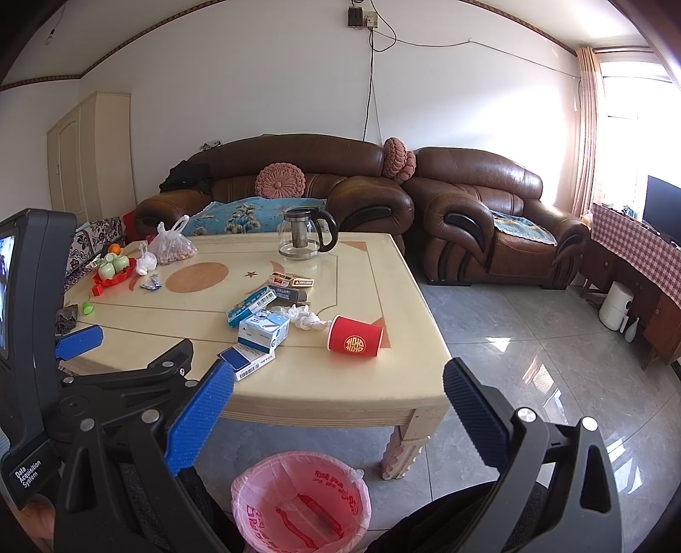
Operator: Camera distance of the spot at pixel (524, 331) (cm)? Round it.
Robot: 119 centimetres
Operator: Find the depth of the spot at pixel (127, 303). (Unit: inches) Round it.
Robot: 22 inches
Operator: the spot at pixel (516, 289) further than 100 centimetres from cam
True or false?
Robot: true
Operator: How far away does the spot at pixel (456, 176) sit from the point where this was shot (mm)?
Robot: 1797 millimetres
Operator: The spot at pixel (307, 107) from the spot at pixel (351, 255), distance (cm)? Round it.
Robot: 174 centimetres
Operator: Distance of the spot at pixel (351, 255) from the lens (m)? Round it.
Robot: 0.85 metres
